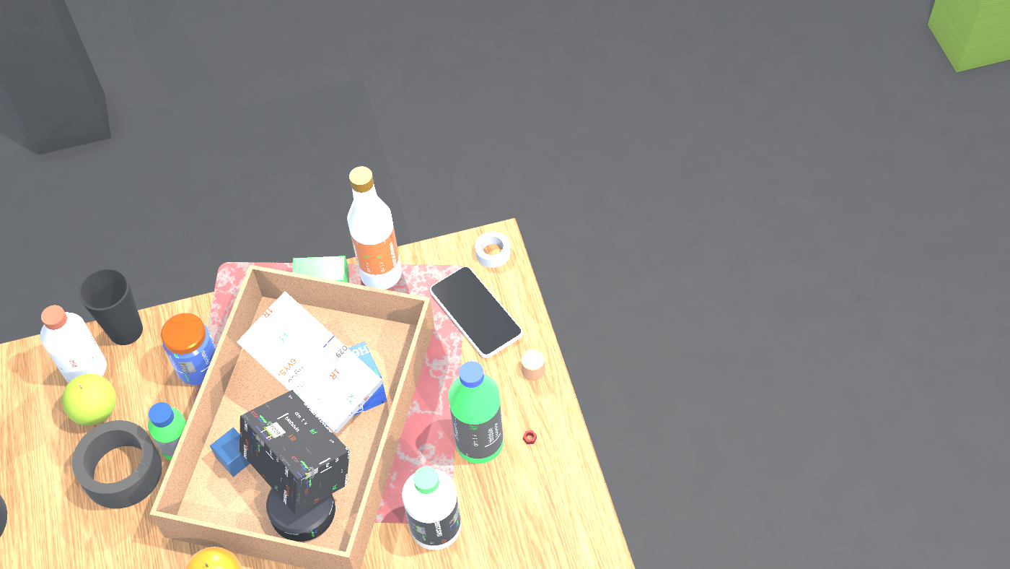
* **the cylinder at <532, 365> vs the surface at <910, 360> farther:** surface at <910, 360>
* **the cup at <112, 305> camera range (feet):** 6.3
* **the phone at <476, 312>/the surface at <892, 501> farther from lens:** surface at <892, 501>
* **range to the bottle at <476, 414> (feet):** 5.5
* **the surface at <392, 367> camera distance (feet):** 6.2
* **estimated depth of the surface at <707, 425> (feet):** 8.7
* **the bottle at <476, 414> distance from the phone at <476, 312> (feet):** 0.9
